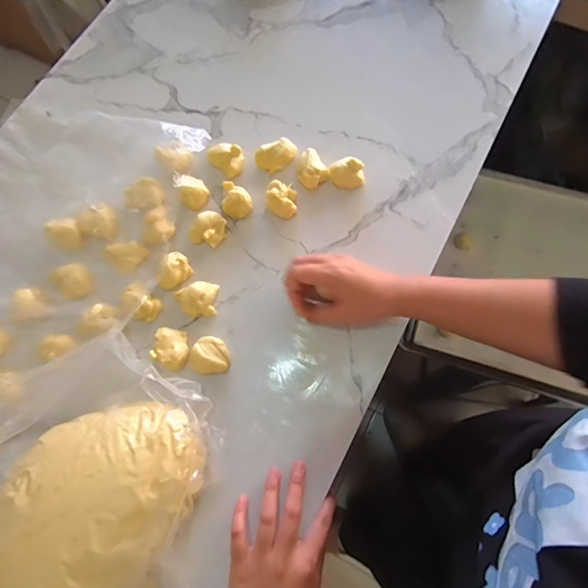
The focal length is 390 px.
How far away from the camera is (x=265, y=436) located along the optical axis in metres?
0.41

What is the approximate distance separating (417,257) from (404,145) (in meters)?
0.16

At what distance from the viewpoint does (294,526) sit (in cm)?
35.1

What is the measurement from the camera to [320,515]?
369 millimetres

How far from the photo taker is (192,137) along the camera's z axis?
19.49 inches

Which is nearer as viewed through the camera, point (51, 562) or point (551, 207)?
point (51, 562)

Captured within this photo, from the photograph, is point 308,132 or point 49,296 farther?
point 308,132

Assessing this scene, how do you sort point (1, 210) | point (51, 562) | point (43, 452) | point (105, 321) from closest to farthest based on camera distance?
point (51, 562) → point (43, 452) → point (105, 321) → point (1, 210)

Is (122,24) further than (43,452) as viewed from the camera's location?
Yes

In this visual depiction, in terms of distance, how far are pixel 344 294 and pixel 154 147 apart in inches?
12.20

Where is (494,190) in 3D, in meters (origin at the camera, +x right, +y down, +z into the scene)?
(0.410, -0.211, 0.786)

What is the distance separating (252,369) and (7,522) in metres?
0.25

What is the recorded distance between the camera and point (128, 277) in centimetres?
44.5

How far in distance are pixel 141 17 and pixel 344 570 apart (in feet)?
4.22

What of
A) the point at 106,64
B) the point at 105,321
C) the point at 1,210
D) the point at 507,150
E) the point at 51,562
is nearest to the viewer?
the point at 51,562

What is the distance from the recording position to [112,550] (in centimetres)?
32.8

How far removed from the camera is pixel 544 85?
0.87m

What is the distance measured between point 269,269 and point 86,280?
8.28 inches

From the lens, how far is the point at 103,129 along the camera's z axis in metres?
0.51

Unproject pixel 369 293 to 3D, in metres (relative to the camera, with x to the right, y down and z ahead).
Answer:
(0.076, -0.001, 0.389)

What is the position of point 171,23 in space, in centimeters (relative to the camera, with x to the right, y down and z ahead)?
(-17.9, -39.7, 56.6)

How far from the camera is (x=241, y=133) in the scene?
20.08 inches

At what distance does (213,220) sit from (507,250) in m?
0.60
